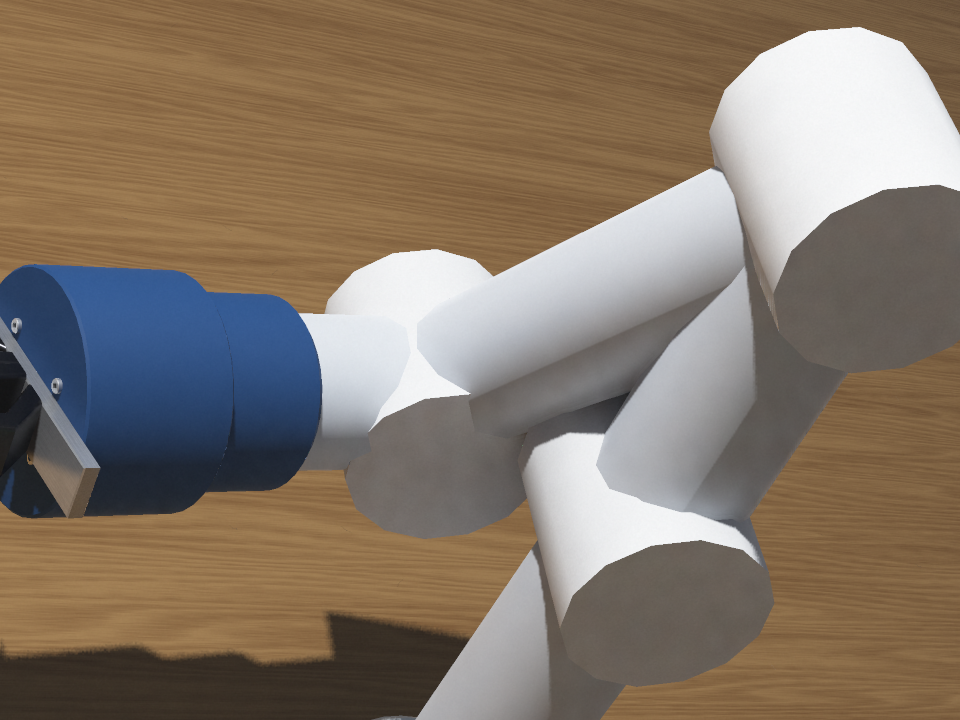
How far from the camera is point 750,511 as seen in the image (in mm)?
759

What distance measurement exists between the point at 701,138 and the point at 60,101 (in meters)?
0.459

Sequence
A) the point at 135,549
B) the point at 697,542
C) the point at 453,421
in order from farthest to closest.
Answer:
the point at 135,549 → the point at 453,421 → the point at 697,542

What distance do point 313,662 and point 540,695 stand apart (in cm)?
18.0

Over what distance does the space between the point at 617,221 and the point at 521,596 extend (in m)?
0.139

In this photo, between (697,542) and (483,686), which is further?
(483,686)

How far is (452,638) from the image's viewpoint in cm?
100.4

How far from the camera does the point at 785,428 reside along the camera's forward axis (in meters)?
0.725

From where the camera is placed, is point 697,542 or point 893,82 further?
point 697,542

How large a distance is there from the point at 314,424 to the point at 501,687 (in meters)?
0.119

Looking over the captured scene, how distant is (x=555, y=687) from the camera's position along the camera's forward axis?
0.796 m

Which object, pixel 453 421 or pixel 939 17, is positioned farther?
pixel 939 17

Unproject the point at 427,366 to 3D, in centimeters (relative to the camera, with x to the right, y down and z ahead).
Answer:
(-1.8, 0.2, 80.1)

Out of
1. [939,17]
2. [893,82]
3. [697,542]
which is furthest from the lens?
[939,17]

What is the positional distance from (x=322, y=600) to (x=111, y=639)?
10.8 cm

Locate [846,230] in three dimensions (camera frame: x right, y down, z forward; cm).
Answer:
(10.5, -3.7, 65.4)

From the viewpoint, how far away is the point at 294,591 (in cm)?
98.0

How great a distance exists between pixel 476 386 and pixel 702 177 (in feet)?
0.383

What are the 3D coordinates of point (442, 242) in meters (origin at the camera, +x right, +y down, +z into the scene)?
(-0.020, -0.063, 1.233)

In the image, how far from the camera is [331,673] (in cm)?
95.4

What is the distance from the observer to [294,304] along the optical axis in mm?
1131

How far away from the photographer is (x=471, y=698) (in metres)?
0.817

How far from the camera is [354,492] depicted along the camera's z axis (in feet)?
2.673
